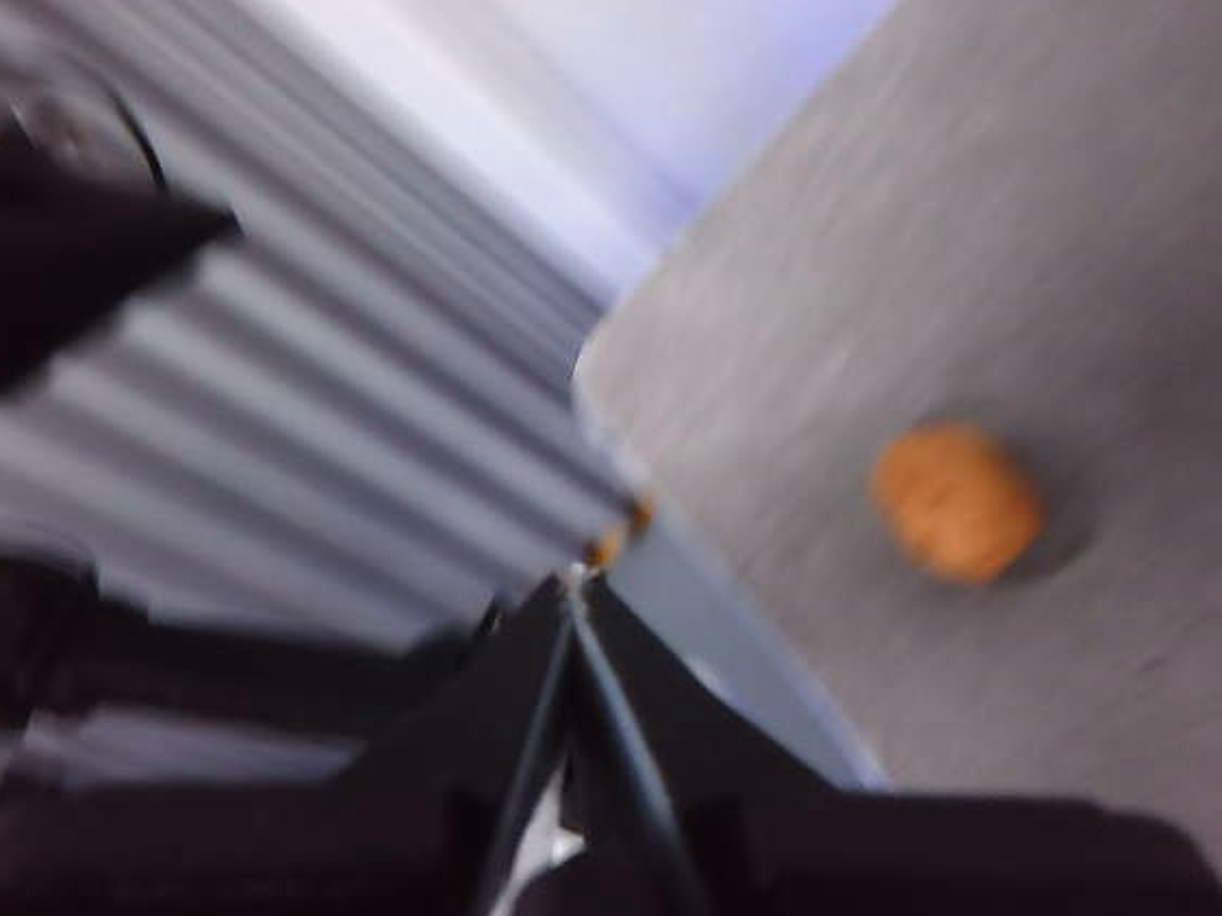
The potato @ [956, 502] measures 8 cm across.
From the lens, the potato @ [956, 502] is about 45 cm away.
